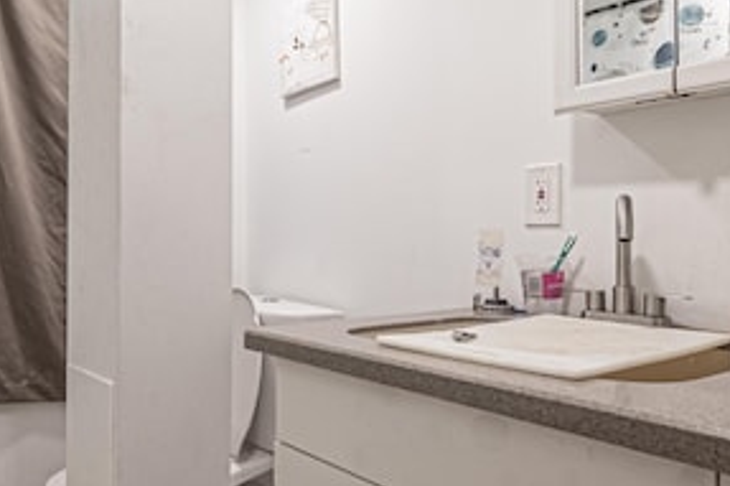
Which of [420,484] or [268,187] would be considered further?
[268,187]

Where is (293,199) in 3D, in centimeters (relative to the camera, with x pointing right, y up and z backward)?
(-27, 15, -224)

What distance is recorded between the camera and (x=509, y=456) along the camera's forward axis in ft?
2.81

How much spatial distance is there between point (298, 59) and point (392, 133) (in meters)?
0.53

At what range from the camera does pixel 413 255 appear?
1810 mm

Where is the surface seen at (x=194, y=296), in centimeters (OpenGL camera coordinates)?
(-34, -10, -123)

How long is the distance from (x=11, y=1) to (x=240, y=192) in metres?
1.02

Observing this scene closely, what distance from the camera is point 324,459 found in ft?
3.68

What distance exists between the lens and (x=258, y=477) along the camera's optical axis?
186 centimetres

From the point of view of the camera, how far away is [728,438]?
25.2 inches

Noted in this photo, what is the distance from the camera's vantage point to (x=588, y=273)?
1.45 meters

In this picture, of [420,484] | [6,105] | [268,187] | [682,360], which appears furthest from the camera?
[268,187]

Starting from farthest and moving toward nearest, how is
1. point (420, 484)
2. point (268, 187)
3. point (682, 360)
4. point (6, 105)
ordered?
point (268, 187), point (6, 105), point (682, 360), point (420, 484)

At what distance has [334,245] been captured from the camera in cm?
207

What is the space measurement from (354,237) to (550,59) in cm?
77

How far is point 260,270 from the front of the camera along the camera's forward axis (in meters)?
2.41

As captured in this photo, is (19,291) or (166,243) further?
(19,291)

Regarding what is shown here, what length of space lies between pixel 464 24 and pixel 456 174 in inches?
14.7

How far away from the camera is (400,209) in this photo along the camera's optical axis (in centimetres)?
184

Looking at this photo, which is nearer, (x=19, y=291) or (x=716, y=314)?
(x=716, y=314)

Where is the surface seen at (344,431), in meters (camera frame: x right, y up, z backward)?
(-0.04, -0.31, -1.09)

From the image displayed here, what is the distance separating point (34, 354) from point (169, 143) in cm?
112

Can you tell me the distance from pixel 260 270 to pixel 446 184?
3.11 ft
